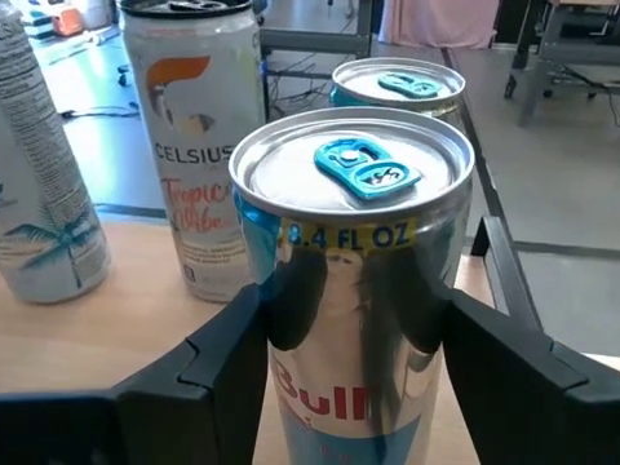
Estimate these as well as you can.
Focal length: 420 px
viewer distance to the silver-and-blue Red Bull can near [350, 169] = 86mm.
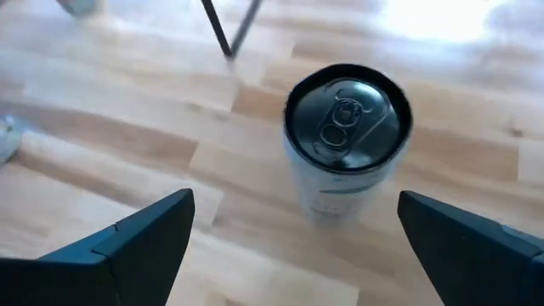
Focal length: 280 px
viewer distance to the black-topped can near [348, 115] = 121mm.
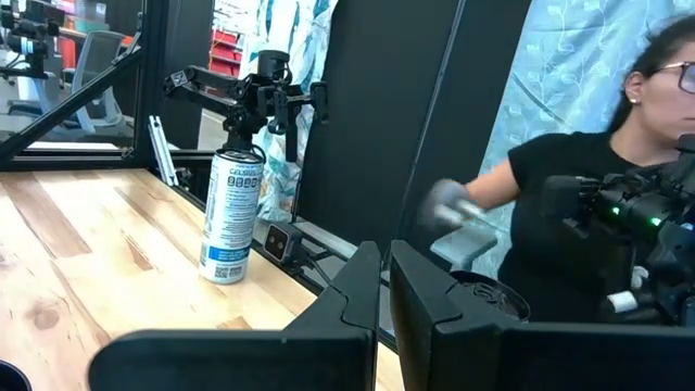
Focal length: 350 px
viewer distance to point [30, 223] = 452mm.
